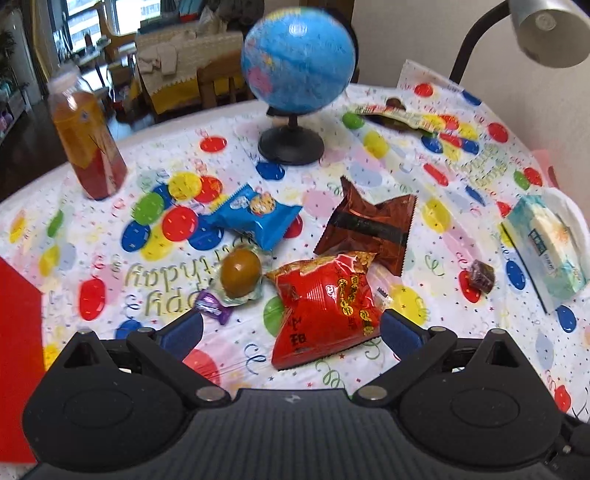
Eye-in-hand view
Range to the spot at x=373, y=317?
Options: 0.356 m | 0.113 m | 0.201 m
0.201 m
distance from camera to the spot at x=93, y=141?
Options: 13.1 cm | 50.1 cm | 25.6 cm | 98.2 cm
25.6 cm
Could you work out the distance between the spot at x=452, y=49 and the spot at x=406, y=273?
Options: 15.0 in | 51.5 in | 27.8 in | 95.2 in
27.8 in
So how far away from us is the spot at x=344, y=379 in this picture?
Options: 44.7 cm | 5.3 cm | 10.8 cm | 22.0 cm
22.0 cm
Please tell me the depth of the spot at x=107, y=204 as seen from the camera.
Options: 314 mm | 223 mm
314 mm
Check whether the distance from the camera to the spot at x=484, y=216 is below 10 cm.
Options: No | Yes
No
